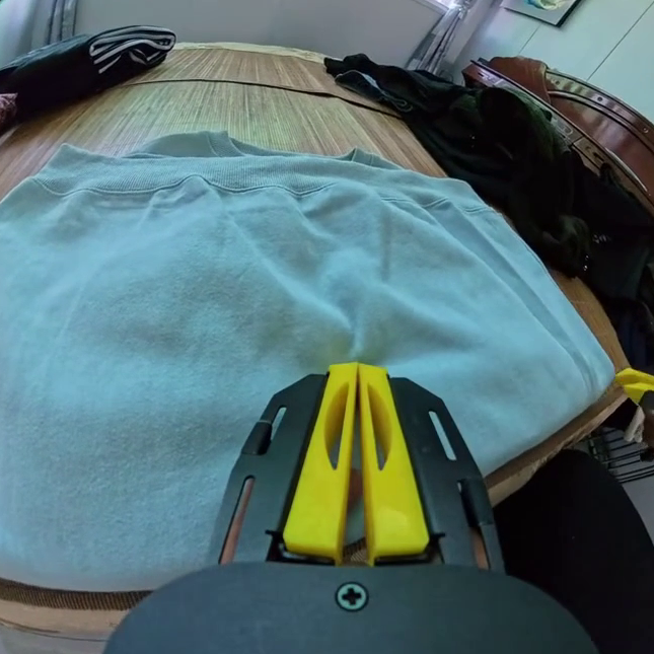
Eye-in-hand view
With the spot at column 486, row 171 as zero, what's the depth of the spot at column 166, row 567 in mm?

approx. -547 millimetres

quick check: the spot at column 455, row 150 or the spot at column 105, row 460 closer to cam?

the spot at column 105, row 460

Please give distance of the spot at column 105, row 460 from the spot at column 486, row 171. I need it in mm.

approx. 931 millimetres

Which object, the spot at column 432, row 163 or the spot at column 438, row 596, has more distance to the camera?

the spot at column 432, row 163

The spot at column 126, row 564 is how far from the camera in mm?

approx. 108 millimetres

